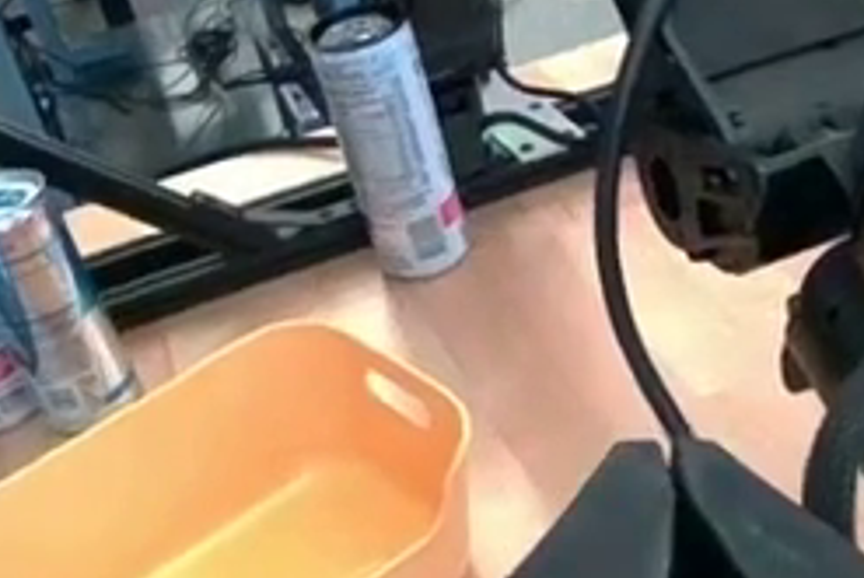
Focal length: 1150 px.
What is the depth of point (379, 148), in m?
0.65
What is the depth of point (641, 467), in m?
0.10
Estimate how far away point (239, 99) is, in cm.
278.0
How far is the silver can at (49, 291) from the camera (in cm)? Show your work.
Actual span ≈ 4.8 cm
Opposite edges: (1, 318), (84, 273)
Span in the image = √((84 − 1)² + (318 − 273)²) = 94 px
Distance from the camera = focal length × actual span ÷ span in the image = 1150 × 4.8 ÷ 94 = 58.7 cm
